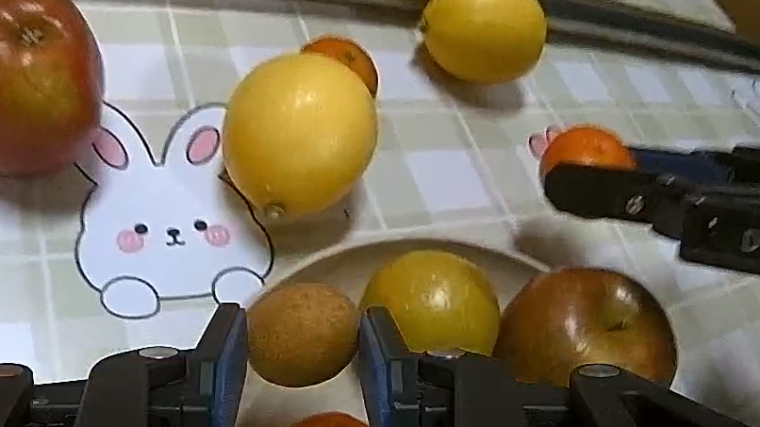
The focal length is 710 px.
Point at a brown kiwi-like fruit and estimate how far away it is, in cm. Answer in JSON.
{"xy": [303, 328], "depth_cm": 14.2}
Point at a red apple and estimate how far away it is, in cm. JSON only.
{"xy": [20, 60], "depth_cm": 20.4}
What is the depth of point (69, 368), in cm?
20.3
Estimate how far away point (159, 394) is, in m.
0.104
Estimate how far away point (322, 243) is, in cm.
26.5
